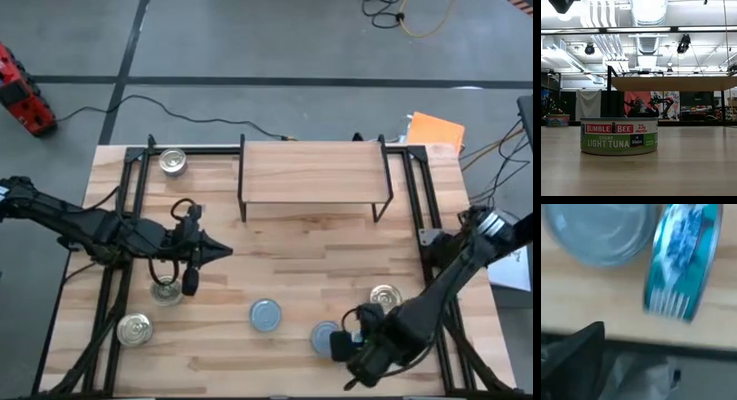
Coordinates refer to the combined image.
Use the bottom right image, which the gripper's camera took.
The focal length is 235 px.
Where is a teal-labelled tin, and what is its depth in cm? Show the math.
Position in the image: (682, 256)
Edge pixels: (652, 248), (712, 263)
Span in the image = sqrt((712 - 652)^2 + (263 - 248)^2) = 62 px
Real span: about 3.2 cm
Distance = focal length * real span / span in the image = 235 * 3.2 / 62 = 12.1 cm
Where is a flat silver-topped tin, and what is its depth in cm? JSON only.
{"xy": [595, 212], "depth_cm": 16.7}
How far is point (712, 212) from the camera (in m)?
0.122
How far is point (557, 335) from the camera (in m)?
0.266
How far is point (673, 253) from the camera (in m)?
0.121
